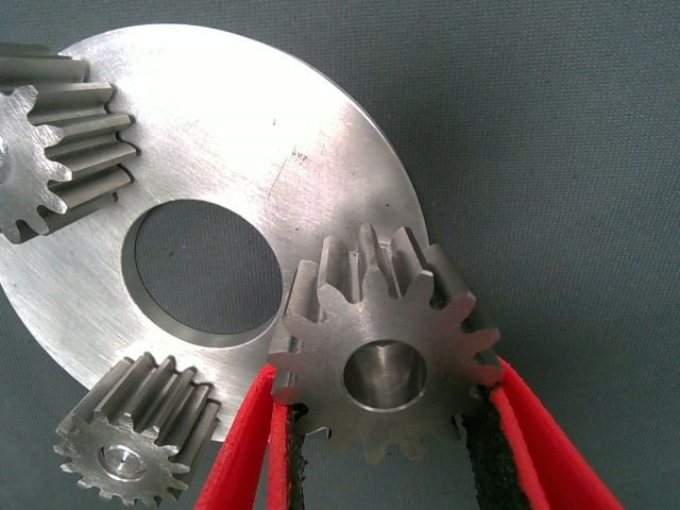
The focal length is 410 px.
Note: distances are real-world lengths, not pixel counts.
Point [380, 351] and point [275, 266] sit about 5.0 centimetres from each other.
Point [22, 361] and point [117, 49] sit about 12.0 centimetres from each other.
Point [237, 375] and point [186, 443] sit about 2.5 centimetres from each other.
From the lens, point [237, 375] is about 13.5 centimetres away.
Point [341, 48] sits 9.8 centimetres from the camera.
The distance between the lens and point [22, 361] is 14.8 centimetres.
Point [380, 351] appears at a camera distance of 8.6 centimetres.
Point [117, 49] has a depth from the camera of 9.5 centimetres.
